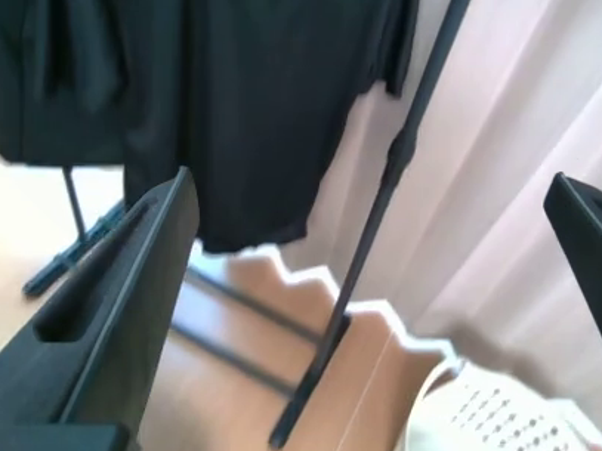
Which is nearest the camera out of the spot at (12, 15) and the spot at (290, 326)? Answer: spot at (12, 15)
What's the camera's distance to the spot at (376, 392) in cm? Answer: 119.9
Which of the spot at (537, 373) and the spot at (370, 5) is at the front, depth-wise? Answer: spot at (370, 5)
